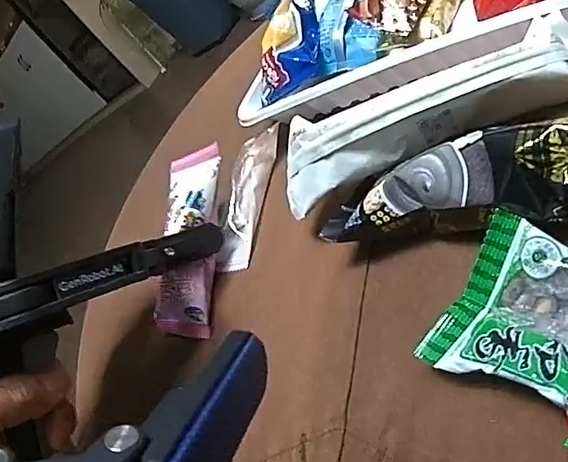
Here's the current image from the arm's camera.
viewer distance to the green pack at (536, 323) (m): 0.158
pixel (42, 119) camera range (m): 3.620
depth to pixel (349, 160) (m): 0.240
depth order pixel (349, 277) vs pixel (193, 319) - farther: pixel (193, 319)
farthest of pixel (386, 306) and pixel (537, 449): pixel (386, 306)
